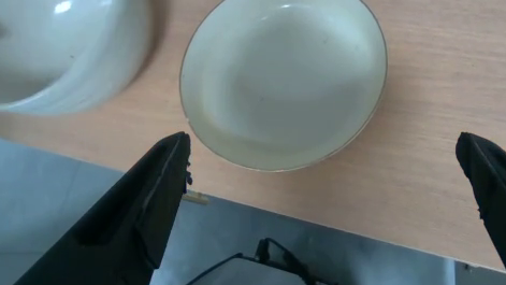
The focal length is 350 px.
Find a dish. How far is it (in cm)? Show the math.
Position in the image: (284, 70)
Edge pixels: (188, 121), (379, 25)
Apparent size = √((379 − 188)² + (121 − 25)²) = 214 px
Real size ≈ 14.6 cm
Depth = focal length × real size / apparent size = 350 × 14.6 / 214 = 23.9 cm
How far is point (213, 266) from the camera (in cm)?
103.9
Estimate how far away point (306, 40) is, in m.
0.266
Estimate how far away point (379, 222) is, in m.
0.233
